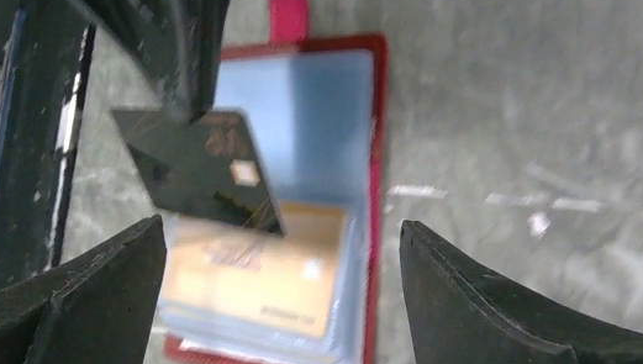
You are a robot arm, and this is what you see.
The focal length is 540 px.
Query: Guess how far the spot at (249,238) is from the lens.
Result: Approximately 9.5 inches.
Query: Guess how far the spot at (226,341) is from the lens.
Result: Approximately 9.5 inches.
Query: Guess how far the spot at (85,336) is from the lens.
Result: Approximately 3.7 inches.
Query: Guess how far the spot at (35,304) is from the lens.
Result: Approximately 3.3 inches.
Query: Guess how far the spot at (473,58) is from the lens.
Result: Approximately 9.0 inches.
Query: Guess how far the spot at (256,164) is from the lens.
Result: Approximately 7.4 inches.
